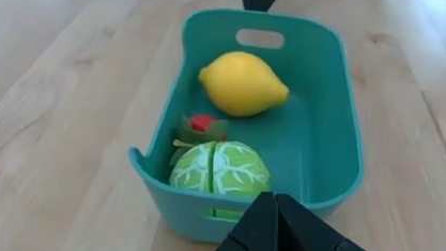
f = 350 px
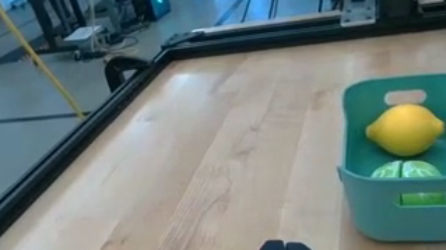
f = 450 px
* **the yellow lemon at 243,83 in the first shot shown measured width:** 4.6 cm
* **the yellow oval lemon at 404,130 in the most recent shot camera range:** 35.3 cm
